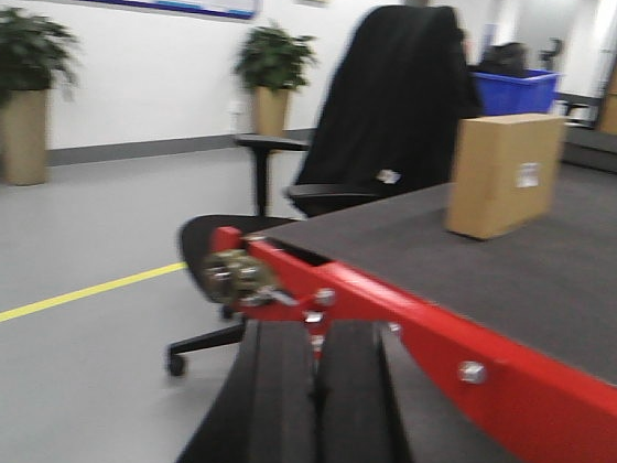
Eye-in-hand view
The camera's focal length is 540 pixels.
Along the viewing direction, how far away is the spot at pixel <152, 304> (mm)? A rough figure will do. Number only.
Answer:
2062
What's the straight distance from the red-framed conveyor seen at <482, 347> over to the brown cardboard package seen at <504, 175> (mm)? A rough figure will do. Number only.
Answer:
322
What's the distance from my viewpoint to the brown cardboard package seen at <504, 175> (mm)? A rough figure will do. Number only.
Answer:
730
how far apart the spot at pixel <152, 304> and the spot at pixel <78, 324>
(in mm) A rough figure will do. Number only.
Answer:
262
Can you tell how far the spot at pixel <550, 223> is from the camera (mm)? A rough figure will do. Number only.
Answer:
838
How much distance separates the camera from the red-framed conveyor seen at <482, 347> (mm)? A rough figure will do. Number only.
Answer:
485
How far off is the spot at pixel <148, 331> from whoever took this picture (mm)? A rough figure will do. Number only.
Answer:
1897
